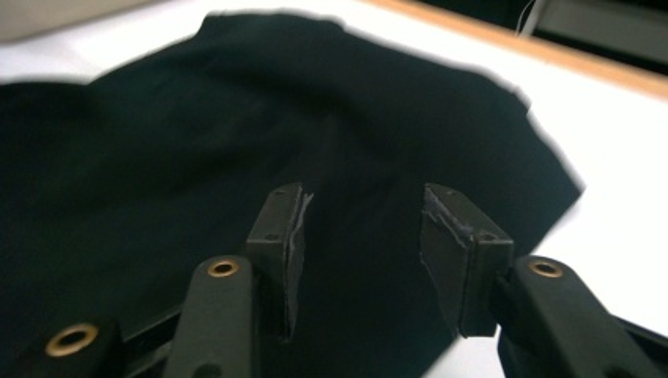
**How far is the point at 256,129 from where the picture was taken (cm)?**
The depth of the point at 256,129 is 23.9 centimeters.

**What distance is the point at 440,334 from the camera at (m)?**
The point at 440,334 has a depth from the camera of 0.158 meters.

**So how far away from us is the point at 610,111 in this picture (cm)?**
Seen from the camera, the point at 610,111 lies at a depth of 29.0 centimeters.

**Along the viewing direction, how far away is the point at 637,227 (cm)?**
From the viewpoint of this photo, the point at 637,227 is 20.8 centimeters away.

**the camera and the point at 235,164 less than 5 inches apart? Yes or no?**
No.

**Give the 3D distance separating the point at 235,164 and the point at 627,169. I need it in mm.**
The real-world distance between the point at 235,164 and the point at 627,169 is approximately 274 millimeters.

